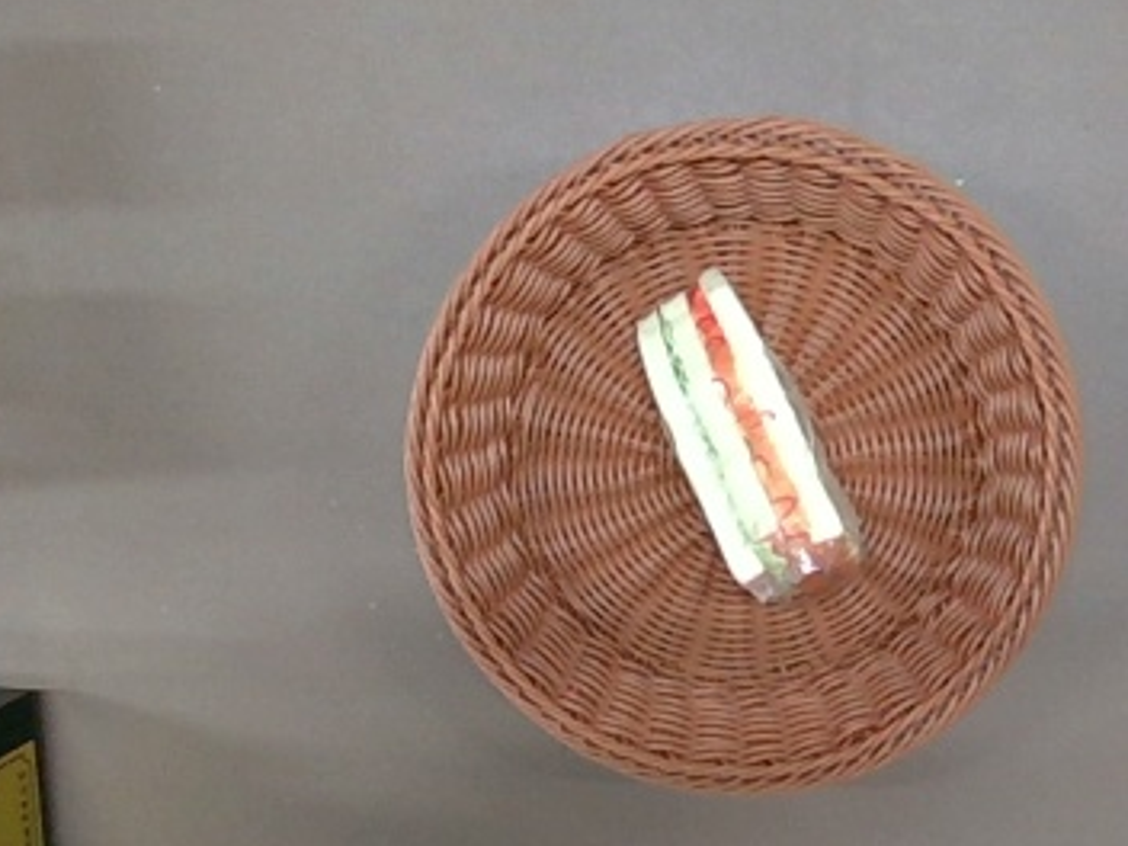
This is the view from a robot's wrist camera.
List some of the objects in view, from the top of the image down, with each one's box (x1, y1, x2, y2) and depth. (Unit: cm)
- brown wicker basket: [407, 119, 1080, 792]; 59.4 cm
- packaged bread: [638, 269, 862, 602]; 49.5 cm

